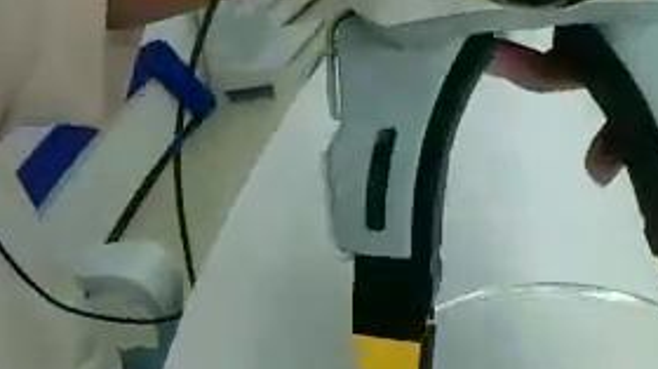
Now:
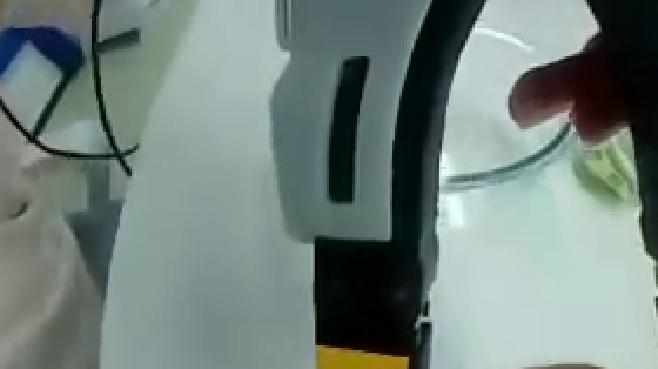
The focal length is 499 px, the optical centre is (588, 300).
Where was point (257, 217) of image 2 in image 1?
out of view
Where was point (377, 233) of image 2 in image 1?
moved
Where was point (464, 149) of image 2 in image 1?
out of view
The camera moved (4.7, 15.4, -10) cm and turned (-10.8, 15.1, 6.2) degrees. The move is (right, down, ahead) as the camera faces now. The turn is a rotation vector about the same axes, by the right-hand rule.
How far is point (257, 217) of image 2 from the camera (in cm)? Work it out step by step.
Same point in image 1: out of view, so can't triangulate
Estimated depth ≈ 24.2 cm
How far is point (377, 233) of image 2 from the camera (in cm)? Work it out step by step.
Same point in image 1: it moved, so can't triangulate
Estimated depth ≈ 9.2 cm
